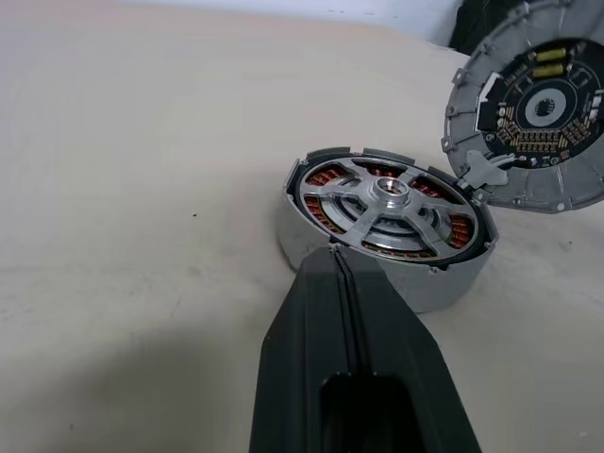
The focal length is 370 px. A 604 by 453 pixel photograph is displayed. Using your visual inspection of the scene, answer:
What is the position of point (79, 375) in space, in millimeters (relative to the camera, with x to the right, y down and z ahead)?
(-65, 43, 108)

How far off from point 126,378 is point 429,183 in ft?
0.49

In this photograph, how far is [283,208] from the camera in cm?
15.8

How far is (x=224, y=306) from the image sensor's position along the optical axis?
0.14 m

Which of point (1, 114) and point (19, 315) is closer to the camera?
point (19, 315)

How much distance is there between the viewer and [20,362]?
0.11 m

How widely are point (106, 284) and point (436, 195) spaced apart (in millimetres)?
145

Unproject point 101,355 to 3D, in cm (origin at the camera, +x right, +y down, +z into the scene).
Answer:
(-6.2, 3.9, 11.4)

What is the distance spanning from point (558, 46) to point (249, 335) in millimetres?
159

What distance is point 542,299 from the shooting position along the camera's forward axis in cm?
17.1

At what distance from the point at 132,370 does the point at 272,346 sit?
6.7 centimetres

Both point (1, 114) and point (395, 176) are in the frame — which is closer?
point (395, 176)

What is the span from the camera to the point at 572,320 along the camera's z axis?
16.3cm

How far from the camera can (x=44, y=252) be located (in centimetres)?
14.4

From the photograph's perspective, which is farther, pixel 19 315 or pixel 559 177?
pixel 559 177

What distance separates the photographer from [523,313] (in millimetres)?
162

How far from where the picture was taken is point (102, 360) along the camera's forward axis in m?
0.11
